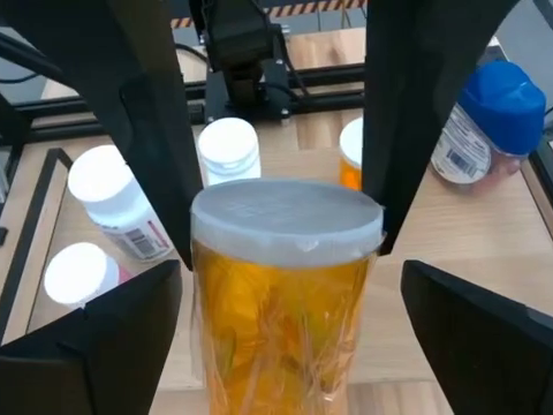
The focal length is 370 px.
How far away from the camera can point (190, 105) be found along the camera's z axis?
0.562 meters

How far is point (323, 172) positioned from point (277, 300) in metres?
0.263

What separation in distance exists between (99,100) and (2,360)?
5.3cm

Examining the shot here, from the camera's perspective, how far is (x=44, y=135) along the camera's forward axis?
56.5 cm

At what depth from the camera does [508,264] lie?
28.3 centimetres

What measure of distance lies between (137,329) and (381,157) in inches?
2.69

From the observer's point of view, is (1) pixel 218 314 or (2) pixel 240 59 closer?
(1) pixel 218 314

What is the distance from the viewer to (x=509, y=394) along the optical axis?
68 millimetres

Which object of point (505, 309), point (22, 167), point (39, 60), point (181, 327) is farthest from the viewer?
point (22, 167)

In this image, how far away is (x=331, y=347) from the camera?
0.086 meters

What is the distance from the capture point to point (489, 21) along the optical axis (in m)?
0.078

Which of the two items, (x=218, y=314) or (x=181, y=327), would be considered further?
(x=181, y=327)

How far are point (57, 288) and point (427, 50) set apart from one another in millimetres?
222

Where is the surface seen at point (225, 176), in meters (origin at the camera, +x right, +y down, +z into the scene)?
(-0.035, -0.021, 0.255)

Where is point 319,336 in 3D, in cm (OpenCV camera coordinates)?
(1.0, 2.9, 8.4)

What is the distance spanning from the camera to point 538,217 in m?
0.301

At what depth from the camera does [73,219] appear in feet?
1.054
